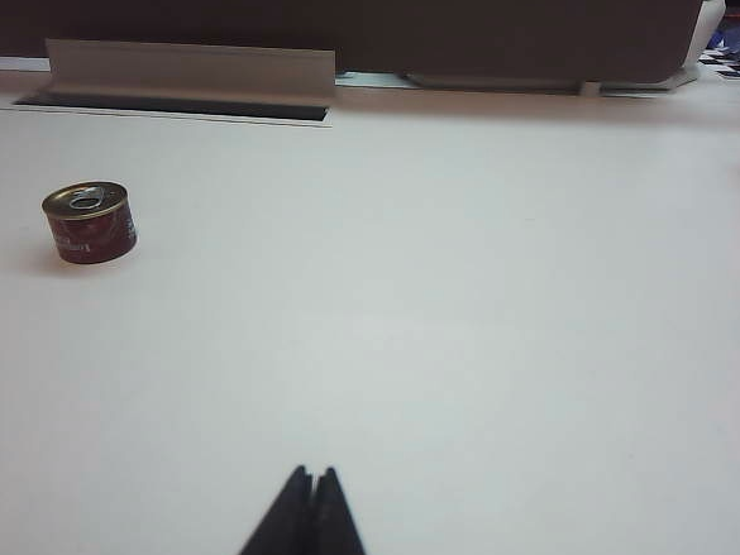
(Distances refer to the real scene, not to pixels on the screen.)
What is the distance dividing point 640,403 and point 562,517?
8.8 cm

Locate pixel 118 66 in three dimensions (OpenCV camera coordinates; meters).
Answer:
(-0.323, -0.271, 0.738)

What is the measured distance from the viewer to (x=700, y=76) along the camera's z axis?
32.43 inches

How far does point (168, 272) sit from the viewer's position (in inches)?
15.50

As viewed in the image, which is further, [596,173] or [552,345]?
[596,173]

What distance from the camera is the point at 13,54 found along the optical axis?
79.0 centimetres

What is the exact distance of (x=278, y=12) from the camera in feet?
2.309

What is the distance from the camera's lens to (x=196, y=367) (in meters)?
0.317

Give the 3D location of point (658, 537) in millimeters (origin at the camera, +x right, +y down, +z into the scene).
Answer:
(119, 107, 239)

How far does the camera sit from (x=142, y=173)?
0.524 meters

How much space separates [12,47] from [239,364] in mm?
719

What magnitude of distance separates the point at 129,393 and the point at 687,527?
0.268 meters

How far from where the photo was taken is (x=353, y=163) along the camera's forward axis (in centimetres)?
55.0

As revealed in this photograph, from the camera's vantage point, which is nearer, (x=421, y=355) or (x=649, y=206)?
(x=421, y=355)

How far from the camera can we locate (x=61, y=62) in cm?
74.5

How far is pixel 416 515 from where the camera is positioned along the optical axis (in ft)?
0.808

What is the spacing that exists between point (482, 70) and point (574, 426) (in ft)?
1.805

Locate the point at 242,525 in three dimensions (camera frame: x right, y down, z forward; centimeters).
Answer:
(-5.3, 10.3, 24.1)

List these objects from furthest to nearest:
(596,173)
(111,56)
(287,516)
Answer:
(111,56), (596,173), (287,516)

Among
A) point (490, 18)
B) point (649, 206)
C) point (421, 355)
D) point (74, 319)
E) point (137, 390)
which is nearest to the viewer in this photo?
point (137, 390)

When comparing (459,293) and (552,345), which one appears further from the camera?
(459,293)

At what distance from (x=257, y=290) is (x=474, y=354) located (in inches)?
5.79

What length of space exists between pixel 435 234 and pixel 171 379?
223 mm
